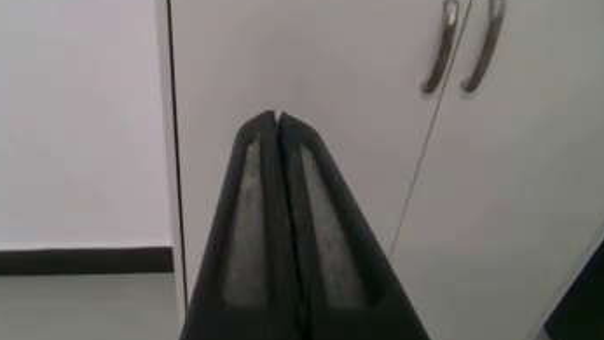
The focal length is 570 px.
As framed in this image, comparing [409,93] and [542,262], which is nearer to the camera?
[409,93]

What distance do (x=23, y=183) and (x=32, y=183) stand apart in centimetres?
1.3

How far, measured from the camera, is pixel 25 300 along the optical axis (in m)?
0.896

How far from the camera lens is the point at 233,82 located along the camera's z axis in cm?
43.4

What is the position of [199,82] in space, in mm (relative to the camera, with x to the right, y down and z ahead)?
(-79, -66, 428)

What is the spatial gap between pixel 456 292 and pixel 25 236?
0.645 m

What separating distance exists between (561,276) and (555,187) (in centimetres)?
15.8

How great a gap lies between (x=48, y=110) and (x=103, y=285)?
0.347 metres

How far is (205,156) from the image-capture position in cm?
48.0

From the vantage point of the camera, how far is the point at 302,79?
0.445m

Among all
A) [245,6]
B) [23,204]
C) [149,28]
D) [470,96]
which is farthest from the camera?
[23,204]

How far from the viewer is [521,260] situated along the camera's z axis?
66.7cm

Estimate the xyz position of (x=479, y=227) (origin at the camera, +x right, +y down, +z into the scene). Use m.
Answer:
(0.179, 0.059, 0.617)

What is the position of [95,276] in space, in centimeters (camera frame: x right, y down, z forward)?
(-35.4, 18.2, 94.5)

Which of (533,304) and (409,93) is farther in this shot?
(533,304)

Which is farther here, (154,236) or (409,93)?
(154,236)

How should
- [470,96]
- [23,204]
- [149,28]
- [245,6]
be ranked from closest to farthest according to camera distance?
1. [245,6]
2. [470,96]
3. [149,28]
4. [23,204]

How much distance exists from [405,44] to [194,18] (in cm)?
16.1

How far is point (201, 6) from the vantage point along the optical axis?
0.385 metres

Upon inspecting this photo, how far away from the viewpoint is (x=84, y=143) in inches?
30.23

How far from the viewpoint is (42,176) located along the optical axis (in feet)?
2.618

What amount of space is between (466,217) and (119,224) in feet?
1.768

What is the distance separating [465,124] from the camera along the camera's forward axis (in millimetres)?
512
